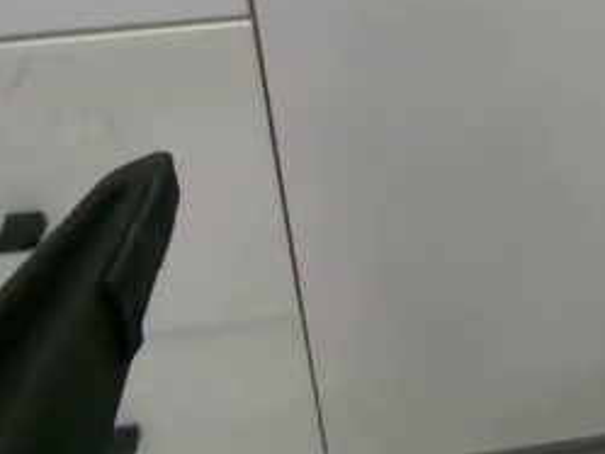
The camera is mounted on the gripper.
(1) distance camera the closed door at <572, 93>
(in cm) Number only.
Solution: 42.8
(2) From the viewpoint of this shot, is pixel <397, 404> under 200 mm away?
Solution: no
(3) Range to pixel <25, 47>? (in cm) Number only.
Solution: 40.3
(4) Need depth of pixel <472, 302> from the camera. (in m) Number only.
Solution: 0.531
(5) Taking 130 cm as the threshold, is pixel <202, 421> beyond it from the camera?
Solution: no
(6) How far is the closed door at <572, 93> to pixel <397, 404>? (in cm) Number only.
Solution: 28.0
